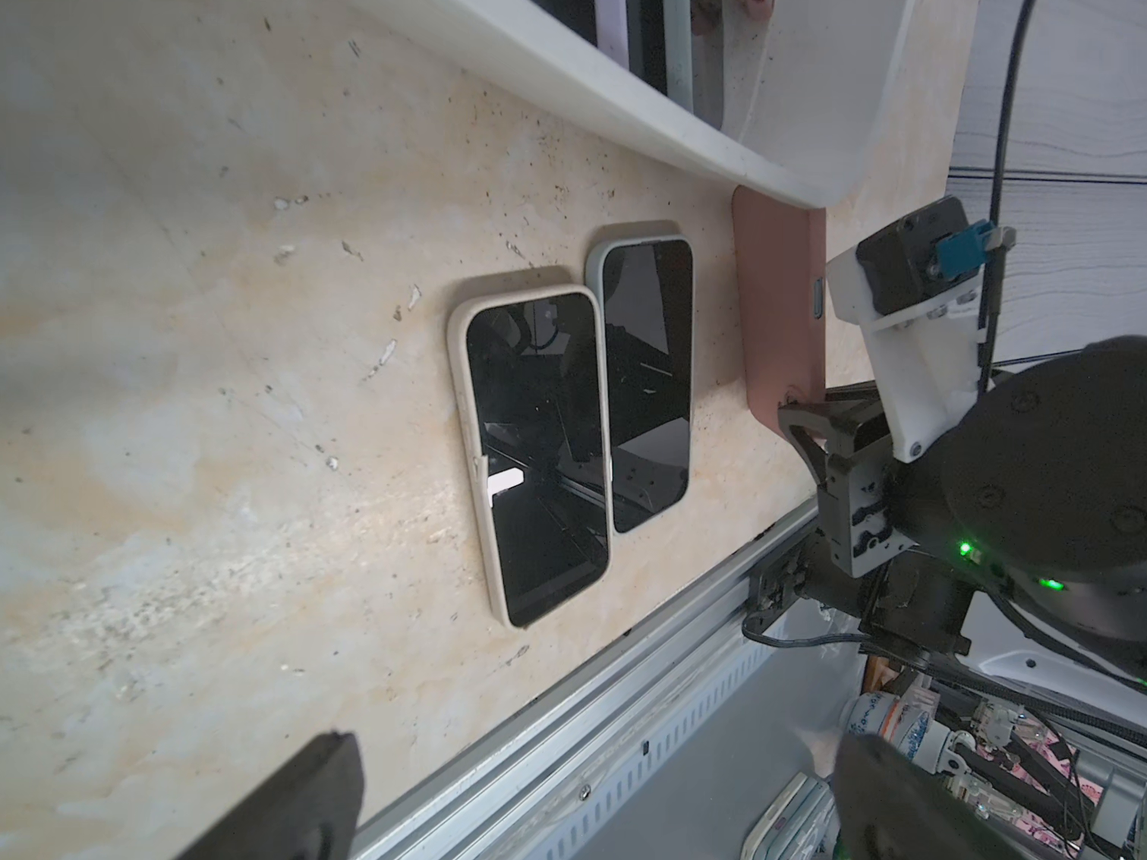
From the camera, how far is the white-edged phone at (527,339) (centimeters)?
about 21.5 centimeters
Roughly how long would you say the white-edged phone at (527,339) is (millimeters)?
about 146 millimeters
